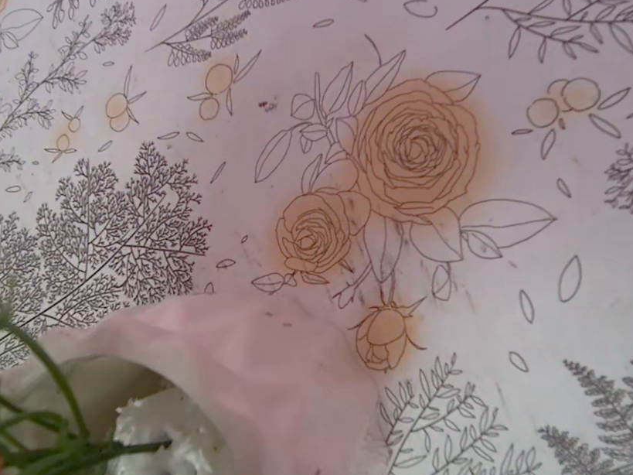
Q: Need the camera-distance difference: the point at (255, 232) minus the point at (495, 425). Answer in m. Return JSON.
A: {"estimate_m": 0.029}
Q: How much depth separates the point at (578, 325) from the point at (134, 136)? Answer in m. Return JSON.
A: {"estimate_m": 0.053}
Q: Estimate how far from the lens the point at (140, 292) is. Answer in m. Return JSON.
A: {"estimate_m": 0.199}
Q: Answer this for the image: the point at (470, 378) closer to the camera than the point at (125, 290)? Return JSON.
A: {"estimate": true}
